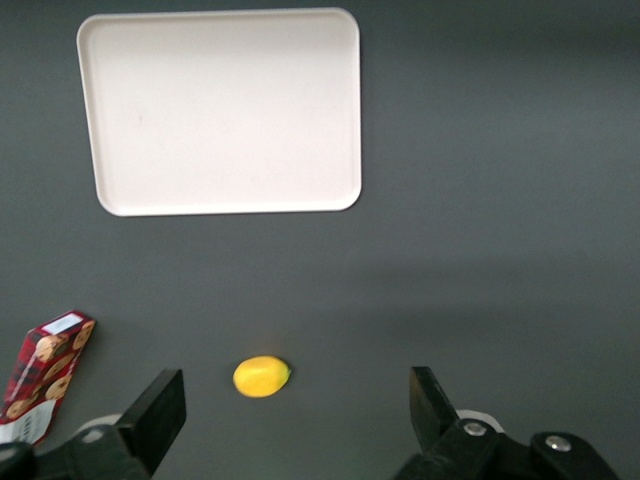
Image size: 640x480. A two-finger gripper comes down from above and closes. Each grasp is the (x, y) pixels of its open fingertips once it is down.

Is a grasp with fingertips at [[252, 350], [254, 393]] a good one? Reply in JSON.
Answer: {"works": true}

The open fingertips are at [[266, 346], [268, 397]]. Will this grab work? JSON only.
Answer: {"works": true}

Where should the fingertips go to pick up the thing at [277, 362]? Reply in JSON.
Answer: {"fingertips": [[258, 345], [269, 398]]}

